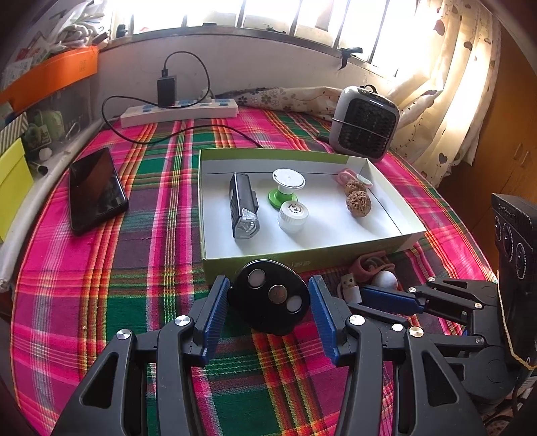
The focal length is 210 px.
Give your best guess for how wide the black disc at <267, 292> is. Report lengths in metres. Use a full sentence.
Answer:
The real width of the black disc at <267, 292> is roughly 0.045 metres.
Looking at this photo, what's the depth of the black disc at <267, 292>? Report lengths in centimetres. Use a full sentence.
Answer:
Seen from the camera, the black disc at <267, 292> lies at a depth of 11.4 centimetres.
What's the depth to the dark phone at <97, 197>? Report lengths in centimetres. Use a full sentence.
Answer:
The distance between the lens and the dark phone at <97, 197> is 17.3 centimetres.
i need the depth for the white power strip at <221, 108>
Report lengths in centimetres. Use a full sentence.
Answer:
The distance between the lens and the white power strip at <221, 108> is 36.7 centimetres.
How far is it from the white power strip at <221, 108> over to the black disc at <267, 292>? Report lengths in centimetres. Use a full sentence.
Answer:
The distance from the white power strip at <221, 108> to the black disc at <267, 292> is 39.2 centimetres.
